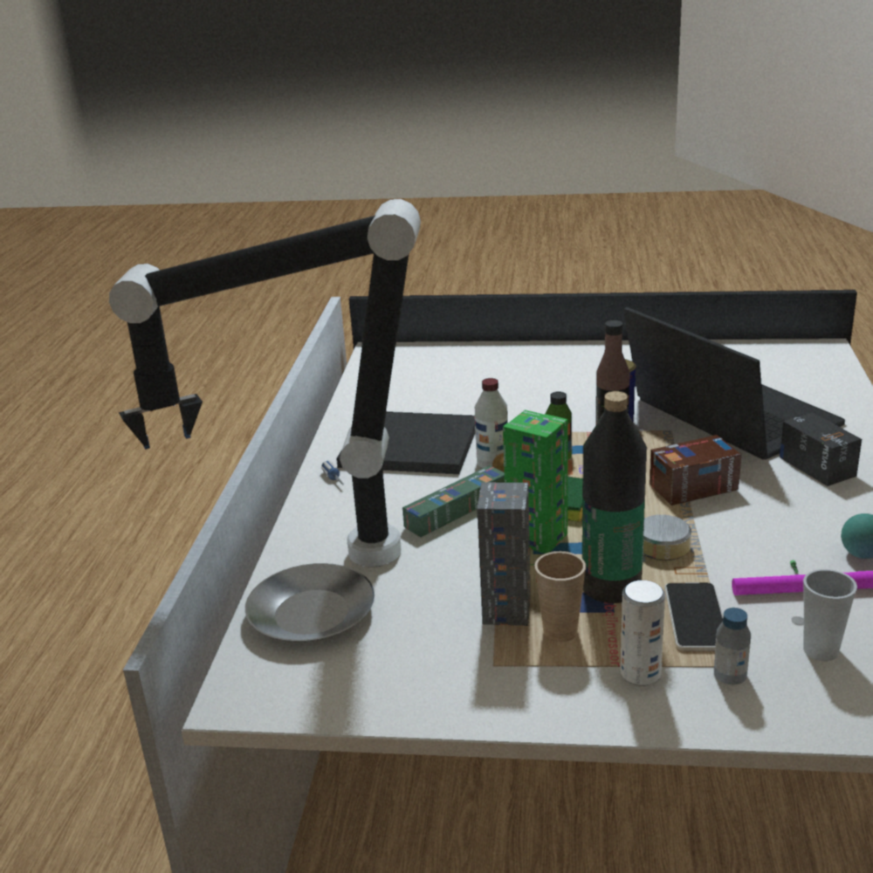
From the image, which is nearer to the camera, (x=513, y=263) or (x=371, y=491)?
(x=371, y=491)

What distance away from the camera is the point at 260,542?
1.858m

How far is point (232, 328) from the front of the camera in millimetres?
4498

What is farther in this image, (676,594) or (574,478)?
(574,478)

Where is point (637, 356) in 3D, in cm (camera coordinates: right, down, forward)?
(38.6, -15.3, 208.7)

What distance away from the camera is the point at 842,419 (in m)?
2.013

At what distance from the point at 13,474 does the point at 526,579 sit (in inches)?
97.14

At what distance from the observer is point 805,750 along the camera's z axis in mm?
1299

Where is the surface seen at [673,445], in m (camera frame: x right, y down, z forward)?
(0.401, 0.015, 1.838)

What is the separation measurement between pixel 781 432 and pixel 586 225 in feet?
12.022

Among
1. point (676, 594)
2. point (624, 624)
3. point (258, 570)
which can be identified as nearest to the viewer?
point (624, 624)

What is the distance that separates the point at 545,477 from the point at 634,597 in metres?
0.315

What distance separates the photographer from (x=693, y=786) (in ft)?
7.077

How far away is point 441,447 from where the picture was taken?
1.985 m

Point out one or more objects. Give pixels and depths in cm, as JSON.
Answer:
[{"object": "box", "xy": [821, 449], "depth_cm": 181.9}, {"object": "phone", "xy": [694, 615], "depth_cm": 152.5}]

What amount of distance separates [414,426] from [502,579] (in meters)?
0.616

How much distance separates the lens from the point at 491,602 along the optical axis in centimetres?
152.6

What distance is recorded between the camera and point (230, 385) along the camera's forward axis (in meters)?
3.994
